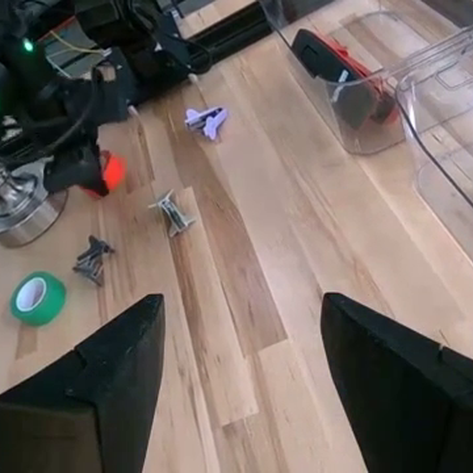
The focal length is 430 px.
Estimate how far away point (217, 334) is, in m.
0.40
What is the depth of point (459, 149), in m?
0.41
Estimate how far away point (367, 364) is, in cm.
8.1
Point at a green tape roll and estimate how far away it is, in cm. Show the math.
Location: (38, 297)
Endpoints: (19, 318), (57, 280)
Size in pixels = √((57 − 19)² + (318 − 280)²) = 54 px
Actual size ≈ 5.9 cm
Depth = focal length × actual size / size in pixels = 430 × 5.9 / 54 = 47.0 cm
